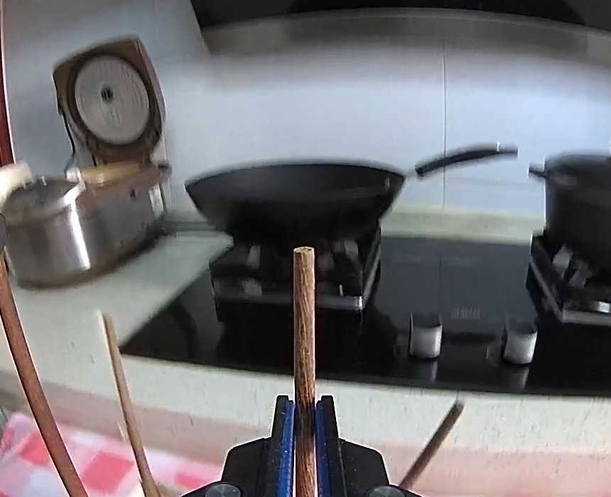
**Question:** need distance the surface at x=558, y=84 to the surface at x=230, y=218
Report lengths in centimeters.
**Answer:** 66.9 centimeters or so.

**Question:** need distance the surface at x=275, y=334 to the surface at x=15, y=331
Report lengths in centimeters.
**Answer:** 38.5 centimeters or so.

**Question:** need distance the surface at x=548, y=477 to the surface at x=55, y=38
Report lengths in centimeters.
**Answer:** 131.8 centimeters or so.

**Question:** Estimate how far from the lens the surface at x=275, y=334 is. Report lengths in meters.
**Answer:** 0.499 meters or so.

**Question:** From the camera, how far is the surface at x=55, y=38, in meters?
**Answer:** The depth is 0.930 meters.

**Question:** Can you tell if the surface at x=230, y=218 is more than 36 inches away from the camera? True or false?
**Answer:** false

